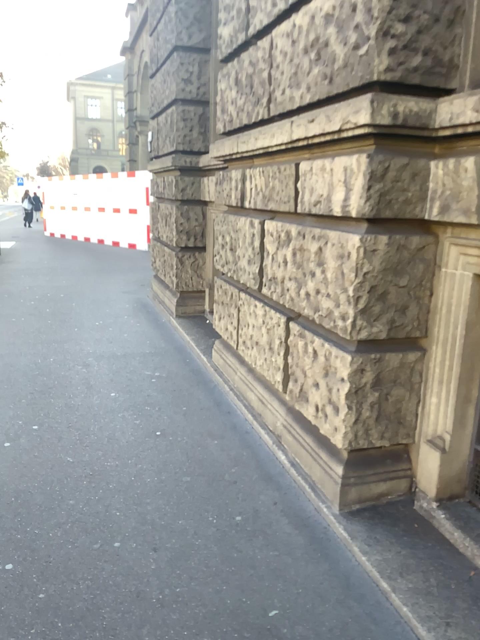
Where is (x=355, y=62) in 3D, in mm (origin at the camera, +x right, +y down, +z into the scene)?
(463, -999, 2107)

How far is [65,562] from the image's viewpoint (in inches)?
83.6

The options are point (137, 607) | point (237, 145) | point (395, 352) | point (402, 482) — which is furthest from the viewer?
point (237, 145)

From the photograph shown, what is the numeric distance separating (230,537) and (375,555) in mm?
607

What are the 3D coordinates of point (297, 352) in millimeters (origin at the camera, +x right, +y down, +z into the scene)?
(306, 207, 2764)

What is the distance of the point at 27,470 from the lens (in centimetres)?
283

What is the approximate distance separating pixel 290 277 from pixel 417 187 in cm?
90

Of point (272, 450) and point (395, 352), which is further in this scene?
point (272, 450)

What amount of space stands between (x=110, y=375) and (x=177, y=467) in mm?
1613

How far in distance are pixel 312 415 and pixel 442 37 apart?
1.73 m

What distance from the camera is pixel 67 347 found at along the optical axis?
4988mm

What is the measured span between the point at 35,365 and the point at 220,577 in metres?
3.04

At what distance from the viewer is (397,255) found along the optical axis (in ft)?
7.21

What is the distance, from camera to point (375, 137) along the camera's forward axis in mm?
2203

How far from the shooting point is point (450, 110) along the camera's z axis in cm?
199

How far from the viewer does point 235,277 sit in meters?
3.82

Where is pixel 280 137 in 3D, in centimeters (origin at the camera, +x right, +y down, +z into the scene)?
(22, -95, 286)

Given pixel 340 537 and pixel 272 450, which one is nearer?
pixel 340 537

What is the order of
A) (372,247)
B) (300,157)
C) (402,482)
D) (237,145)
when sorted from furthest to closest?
1. (237,145)
2. (300,157)
3. (402,482)
4. (372,247)

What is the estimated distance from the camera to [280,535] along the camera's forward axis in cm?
229

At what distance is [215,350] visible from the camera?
4418 mm

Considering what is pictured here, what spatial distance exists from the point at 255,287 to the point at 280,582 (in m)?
1.81

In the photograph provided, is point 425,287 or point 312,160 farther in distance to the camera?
point 312,160
